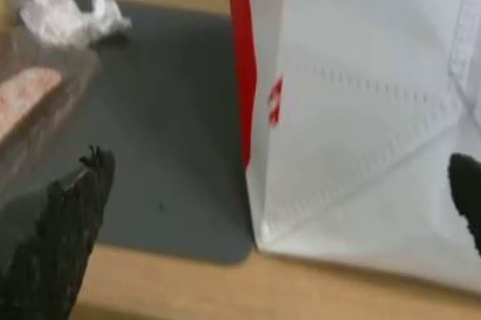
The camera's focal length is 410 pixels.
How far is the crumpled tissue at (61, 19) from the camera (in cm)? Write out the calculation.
True size ≈ 11.3 cm
Opposite edges: (21, 19), (129, 19)
Size in the image = 129 − 21 = 108 px
Depth = focal length × true size ÷ size in the image = 410 × 11.3 ÷ 108 = 42.9 cm
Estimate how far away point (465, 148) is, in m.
0.216
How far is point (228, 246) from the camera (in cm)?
27.0
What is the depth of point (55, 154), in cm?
32.3
